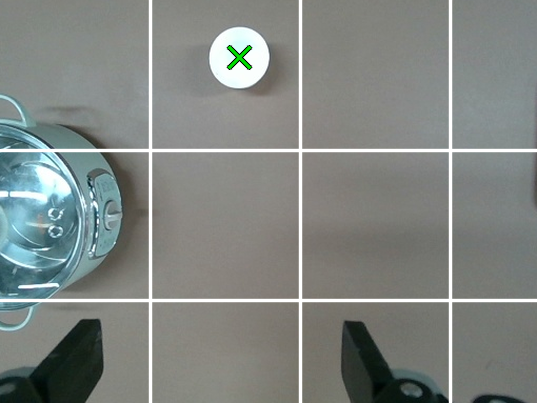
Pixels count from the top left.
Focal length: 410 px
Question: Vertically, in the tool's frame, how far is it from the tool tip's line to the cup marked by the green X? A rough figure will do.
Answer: Up by 20 cm

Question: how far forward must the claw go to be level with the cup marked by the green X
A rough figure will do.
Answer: About 40 cm

